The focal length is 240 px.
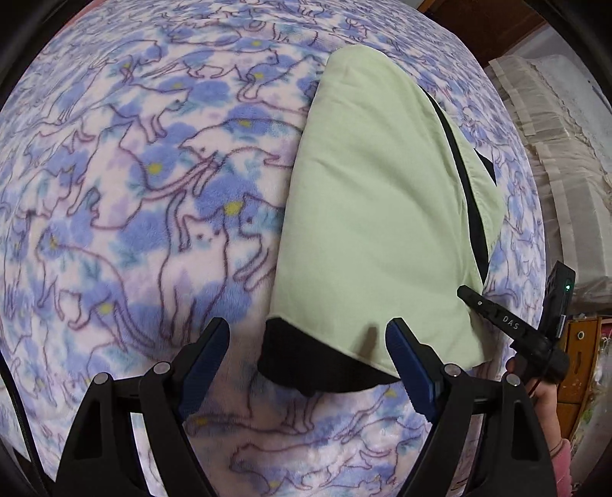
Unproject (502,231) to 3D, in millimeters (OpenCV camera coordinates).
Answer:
(316, -45, 279)

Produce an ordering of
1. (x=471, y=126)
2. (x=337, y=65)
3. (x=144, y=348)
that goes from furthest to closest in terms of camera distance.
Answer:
(x=471, y=126) → (x=337, y=65) → (x=144, y=348)

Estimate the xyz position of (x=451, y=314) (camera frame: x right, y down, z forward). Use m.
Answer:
(0.159, 0.059, 0.216)

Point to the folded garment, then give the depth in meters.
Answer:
[375, 214], 0.183 meters

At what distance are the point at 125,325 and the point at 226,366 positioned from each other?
0.090 meters

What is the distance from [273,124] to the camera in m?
0.210

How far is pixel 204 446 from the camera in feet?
0.471

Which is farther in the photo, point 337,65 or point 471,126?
point 471,126

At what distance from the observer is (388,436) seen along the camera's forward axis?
0.640 feet

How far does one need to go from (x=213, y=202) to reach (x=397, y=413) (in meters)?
0.277

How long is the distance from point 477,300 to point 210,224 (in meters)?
0.286

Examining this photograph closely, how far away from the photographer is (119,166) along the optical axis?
153 millimetres

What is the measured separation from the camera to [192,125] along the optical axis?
0.597ft

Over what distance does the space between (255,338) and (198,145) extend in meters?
0.176

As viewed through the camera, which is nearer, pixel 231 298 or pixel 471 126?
pixel 231 298

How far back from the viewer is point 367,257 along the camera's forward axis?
0.581ft

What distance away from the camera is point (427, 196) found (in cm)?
20.3

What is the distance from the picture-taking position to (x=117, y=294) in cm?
14.5
